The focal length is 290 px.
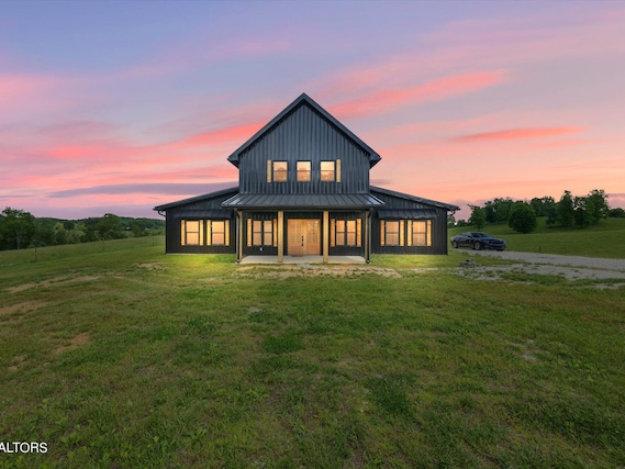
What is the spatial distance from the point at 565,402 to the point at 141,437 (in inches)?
200

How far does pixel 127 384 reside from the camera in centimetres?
400

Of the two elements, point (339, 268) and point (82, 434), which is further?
point (339, 268)

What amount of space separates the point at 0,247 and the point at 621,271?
103816 mm

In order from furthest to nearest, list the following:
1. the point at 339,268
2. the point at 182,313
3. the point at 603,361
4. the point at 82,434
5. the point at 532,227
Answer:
the point at 532,227 → the point at 339,268 → the point at 182,313 → the point at 603,361 → the point at 82,434

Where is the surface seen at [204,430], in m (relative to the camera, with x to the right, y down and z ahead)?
(-1.19, 2.14, 3.12)

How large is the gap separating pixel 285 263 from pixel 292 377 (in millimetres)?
12560

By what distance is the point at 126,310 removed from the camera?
24.6ft

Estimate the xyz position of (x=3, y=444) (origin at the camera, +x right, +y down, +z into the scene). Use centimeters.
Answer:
(-330, 224, 292)

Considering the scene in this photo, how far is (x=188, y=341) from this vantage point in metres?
5.52

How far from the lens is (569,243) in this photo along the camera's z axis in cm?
3593

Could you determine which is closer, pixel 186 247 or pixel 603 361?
pixel 603 361

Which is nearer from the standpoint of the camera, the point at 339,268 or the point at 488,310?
the point at 488,310

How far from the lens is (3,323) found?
662 cm

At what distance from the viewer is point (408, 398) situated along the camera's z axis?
380 centimetres

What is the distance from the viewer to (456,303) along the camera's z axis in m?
8.32

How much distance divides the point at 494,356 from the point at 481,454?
255 cm

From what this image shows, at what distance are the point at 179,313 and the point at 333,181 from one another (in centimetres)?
1478

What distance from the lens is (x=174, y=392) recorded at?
382 cm

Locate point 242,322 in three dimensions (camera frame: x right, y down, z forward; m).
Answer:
(-1.67, 2.05, 6.70)

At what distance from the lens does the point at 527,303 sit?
331 inches

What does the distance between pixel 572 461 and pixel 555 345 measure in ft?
10.9

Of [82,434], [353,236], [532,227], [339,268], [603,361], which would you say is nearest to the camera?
[82,434]
